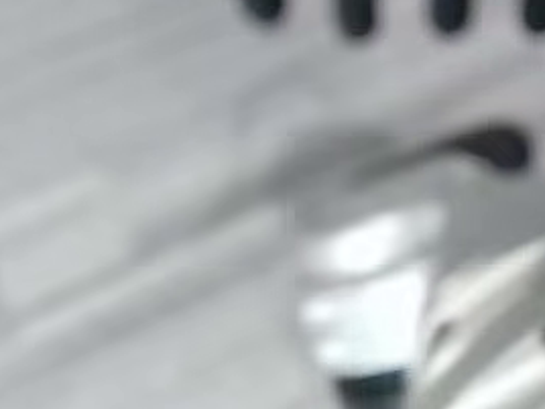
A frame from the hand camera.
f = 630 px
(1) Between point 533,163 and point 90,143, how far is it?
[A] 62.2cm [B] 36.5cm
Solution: B
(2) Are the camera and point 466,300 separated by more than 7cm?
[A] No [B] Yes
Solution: B
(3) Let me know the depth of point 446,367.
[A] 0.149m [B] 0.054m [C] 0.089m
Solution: A
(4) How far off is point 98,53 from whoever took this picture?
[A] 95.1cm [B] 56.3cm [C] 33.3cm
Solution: B
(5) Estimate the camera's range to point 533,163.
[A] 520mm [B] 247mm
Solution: A
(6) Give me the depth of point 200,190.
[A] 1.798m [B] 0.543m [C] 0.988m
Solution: B
